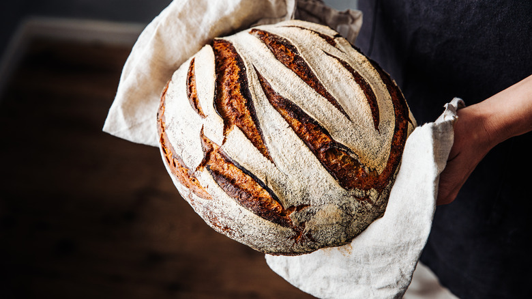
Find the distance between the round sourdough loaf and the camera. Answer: ~0.582 m
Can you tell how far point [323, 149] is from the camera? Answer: ~0.580 m
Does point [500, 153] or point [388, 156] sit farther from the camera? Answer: Point [500, 153]
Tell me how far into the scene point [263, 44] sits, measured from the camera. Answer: ~0.625 m
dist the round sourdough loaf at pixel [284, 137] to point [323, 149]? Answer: ~0.038 m
